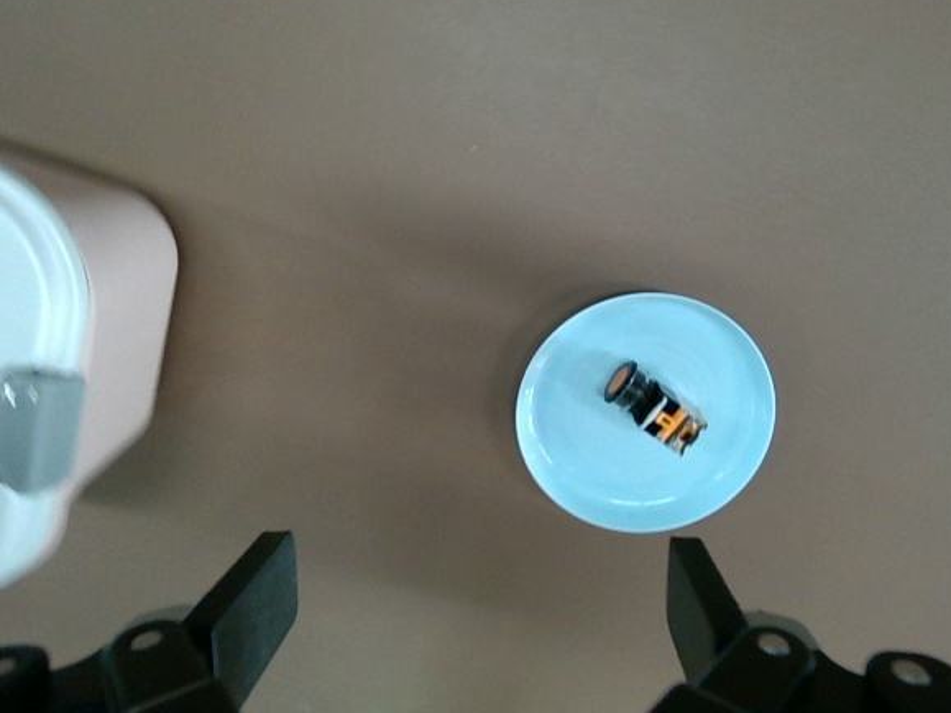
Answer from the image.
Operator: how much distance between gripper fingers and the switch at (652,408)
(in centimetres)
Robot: 28.1 centimeters
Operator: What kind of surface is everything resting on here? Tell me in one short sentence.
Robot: Everything rests on a plain, smooth, brownish-grey surface.
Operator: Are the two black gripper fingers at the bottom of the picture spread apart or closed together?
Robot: Spread apart
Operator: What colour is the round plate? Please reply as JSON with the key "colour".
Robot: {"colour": "light blue"}
